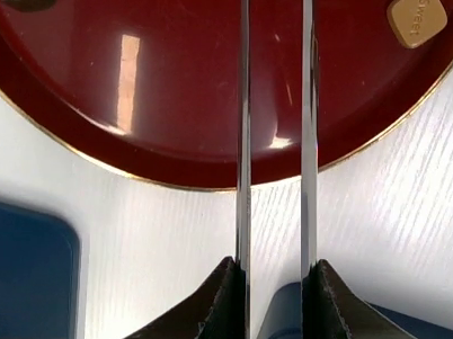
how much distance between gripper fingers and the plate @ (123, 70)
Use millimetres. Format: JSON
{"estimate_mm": 171}
